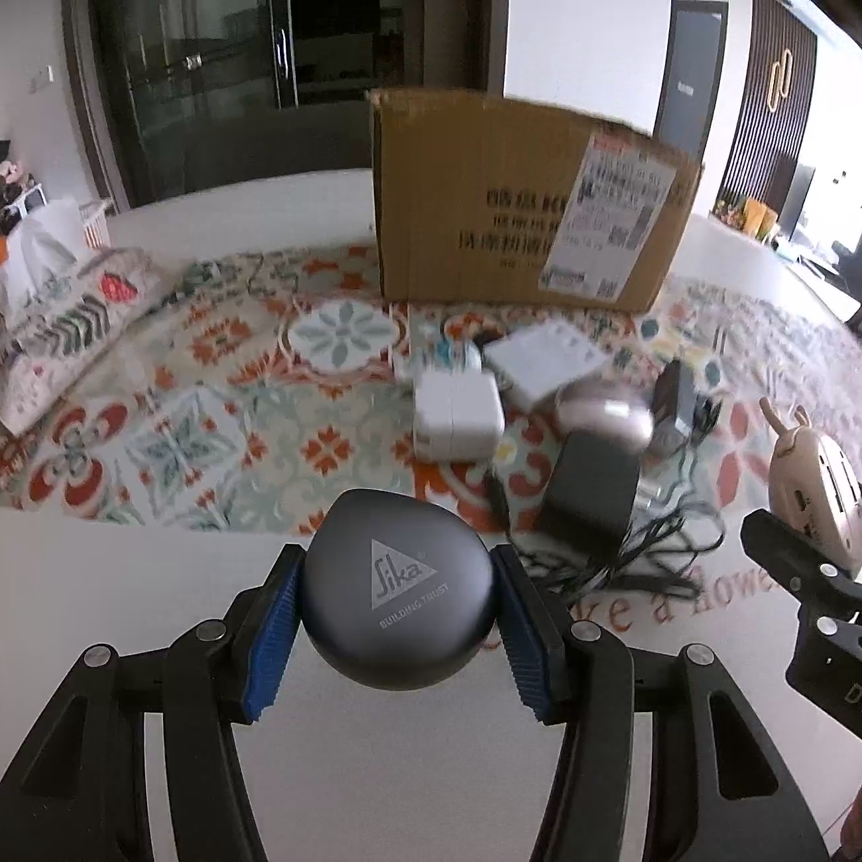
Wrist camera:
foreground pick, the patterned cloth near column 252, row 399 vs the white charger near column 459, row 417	white charger
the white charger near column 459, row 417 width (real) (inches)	1.7
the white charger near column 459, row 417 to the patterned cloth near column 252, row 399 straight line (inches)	5.1
